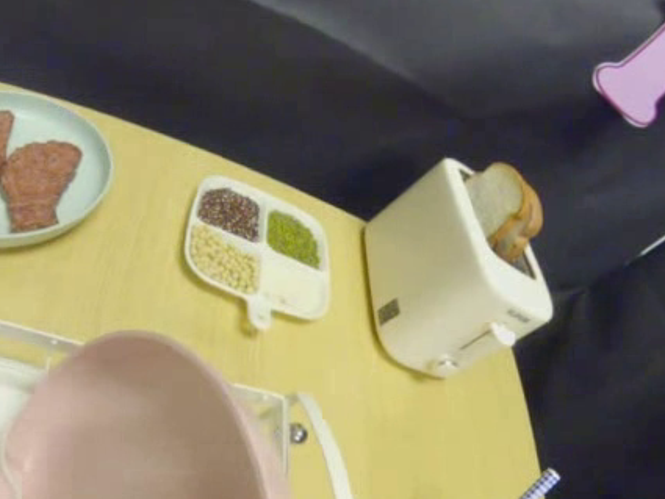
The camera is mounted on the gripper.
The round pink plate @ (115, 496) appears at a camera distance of 0.181 m.
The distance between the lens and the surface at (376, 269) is 0.589 m.
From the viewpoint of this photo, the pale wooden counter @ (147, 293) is 0.415 m away.
